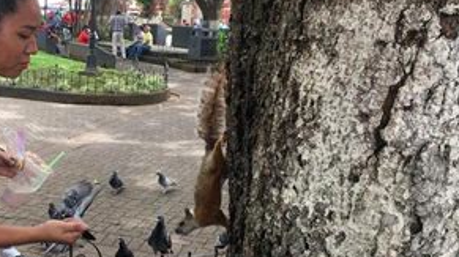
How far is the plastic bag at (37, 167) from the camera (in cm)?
258.0
